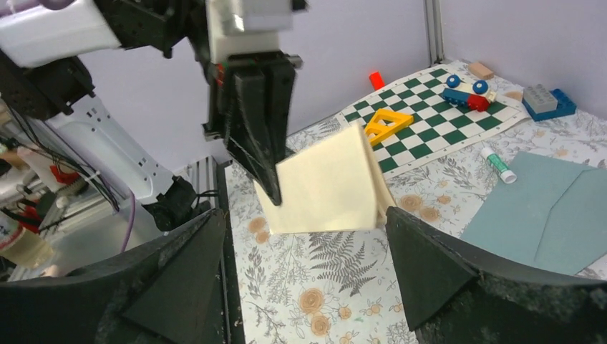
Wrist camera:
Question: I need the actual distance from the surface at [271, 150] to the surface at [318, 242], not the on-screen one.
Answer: Approximately 309 mm

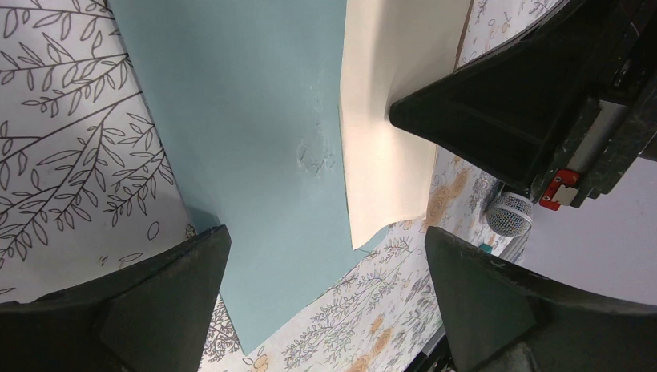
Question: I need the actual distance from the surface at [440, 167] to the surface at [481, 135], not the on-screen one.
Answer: Approximately 123 mm

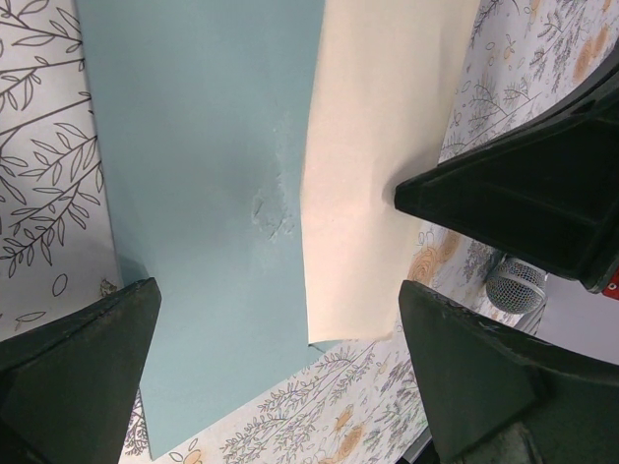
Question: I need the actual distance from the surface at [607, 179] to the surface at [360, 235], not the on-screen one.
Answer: Approximately 106 mm

